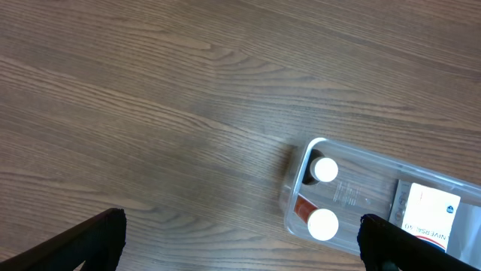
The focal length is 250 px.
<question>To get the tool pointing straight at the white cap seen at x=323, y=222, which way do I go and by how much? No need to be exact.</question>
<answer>90mm right, then 129mm down</answer>
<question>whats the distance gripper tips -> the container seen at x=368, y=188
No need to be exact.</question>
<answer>393mm</answer>
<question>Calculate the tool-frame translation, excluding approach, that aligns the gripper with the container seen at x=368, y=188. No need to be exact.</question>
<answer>218mm right, then 192mm down</answer>
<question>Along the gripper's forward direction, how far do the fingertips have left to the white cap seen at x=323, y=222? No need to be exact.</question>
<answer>127mm</answer>
